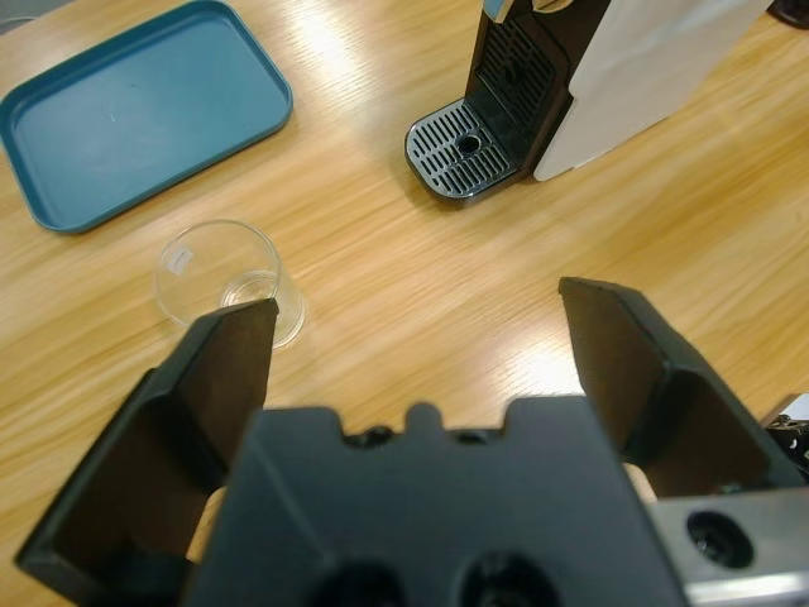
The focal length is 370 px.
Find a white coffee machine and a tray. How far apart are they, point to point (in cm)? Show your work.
White coffee machine: at (571, 76), depth ≈ 22.4 cm
Tray: at (114, 125), depth ≈ 33.0 cm
Gap in the image plane ≈ 36.4 cm
Depth gap = 33.0 − 22.4 = 10.6 cm
Distance = √(gap in the image plane² + depth gap²) = √(36.4² + 10.6²) = 37.9 cm
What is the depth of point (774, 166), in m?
0.362
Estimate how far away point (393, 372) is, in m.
0.299
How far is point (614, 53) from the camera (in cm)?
21.5
